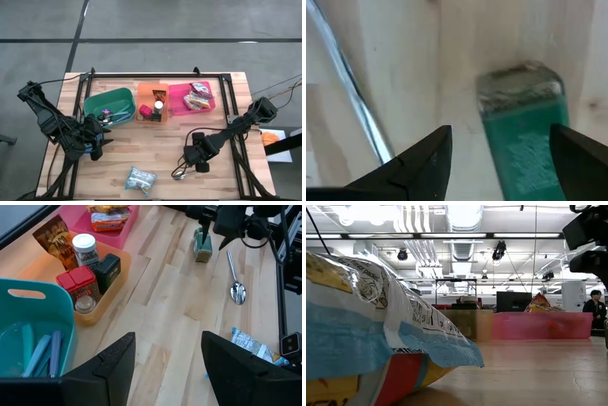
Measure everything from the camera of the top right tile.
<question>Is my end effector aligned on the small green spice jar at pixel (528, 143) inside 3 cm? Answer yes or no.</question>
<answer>yes</answer>
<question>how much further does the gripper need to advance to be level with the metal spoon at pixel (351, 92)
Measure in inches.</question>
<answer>Approximately 1.9 in.</answer>
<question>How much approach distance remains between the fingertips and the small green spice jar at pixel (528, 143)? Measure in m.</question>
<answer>The small green spice jar at pixel (528, 143): 0.009 m.</answer>
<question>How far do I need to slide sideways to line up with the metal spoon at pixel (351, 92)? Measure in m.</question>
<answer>Should be 0.094 m left.</answer>
